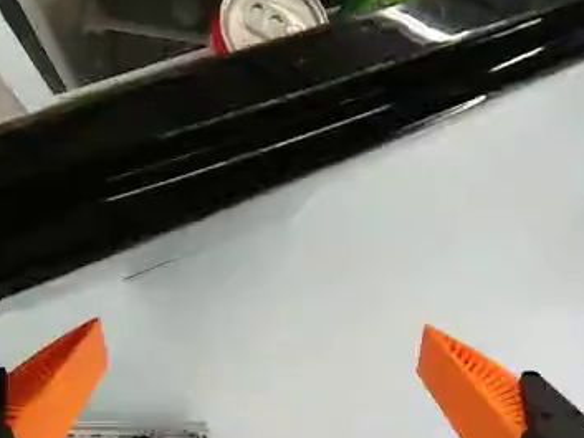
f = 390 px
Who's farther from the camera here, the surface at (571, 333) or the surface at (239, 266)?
the surface at (571, 333)
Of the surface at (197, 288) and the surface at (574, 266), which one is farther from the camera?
the surface at (574, 266)
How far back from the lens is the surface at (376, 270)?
around 1.013 m
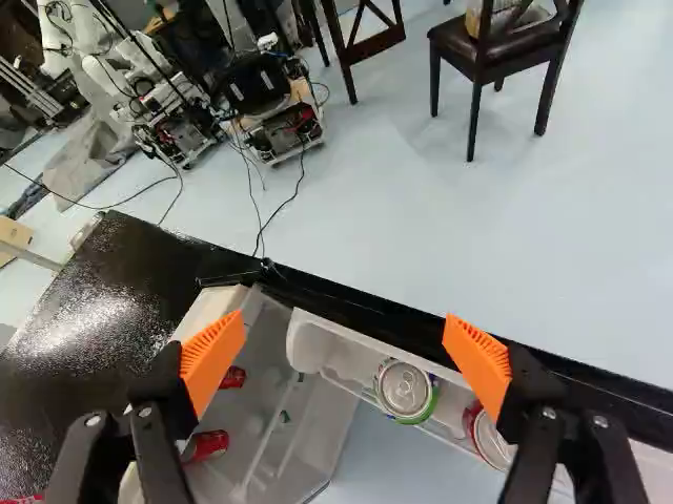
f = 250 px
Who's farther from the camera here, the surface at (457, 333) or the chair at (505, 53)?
the chair at (505, 53)
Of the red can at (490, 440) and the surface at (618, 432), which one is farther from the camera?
the red can at (490, 440)
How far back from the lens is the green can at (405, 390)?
around 0.242 m
